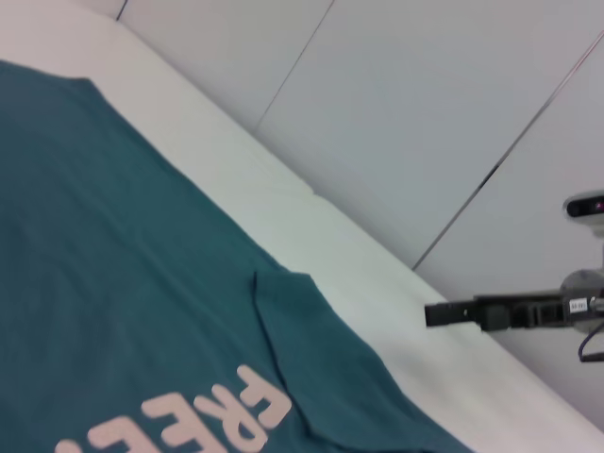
Who is nearer to the camera, the surface at (233, 282) or the counter at (377, 274)?
Answer: the surface at (233, 282)
Less than 10 inches between the lens and the surface at (82, 278)? Write 1 for yes and 0 for no.
Answer: 0
Give me the range from the camera to the surface at (491, 18).
Answer: 33.8 inches
I need to know which is nearer the camera, the surface at (549, 346) or the surface at (312, 179).
Answer: the surface at (549, 346)
How far away does the surface at (209, 376) sit from the point where this was shot?
Answer: 15.2 inches
